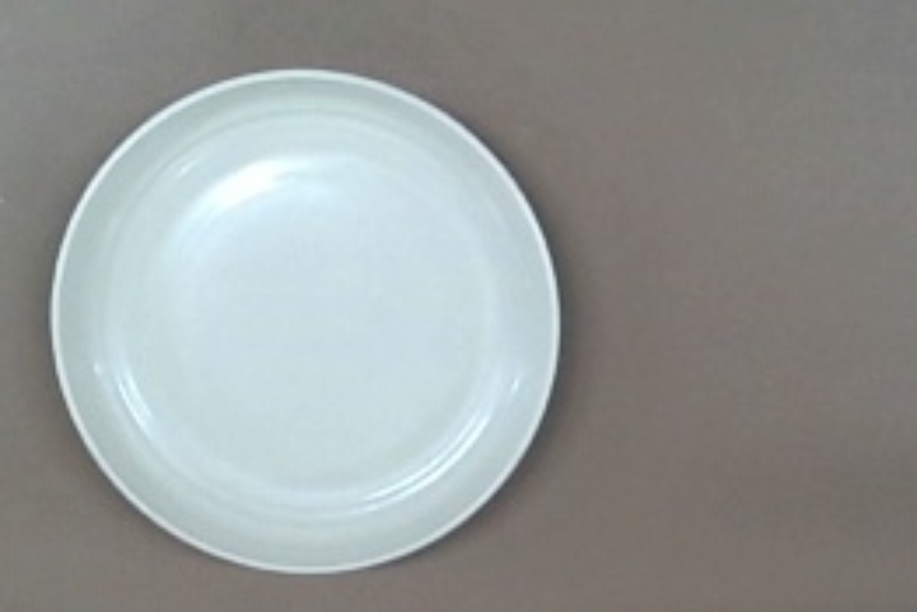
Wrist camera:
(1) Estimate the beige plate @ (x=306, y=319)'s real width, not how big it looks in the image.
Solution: 20.0 centimetres
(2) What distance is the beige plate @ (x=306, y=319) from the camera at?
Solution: 55.0 centimetres
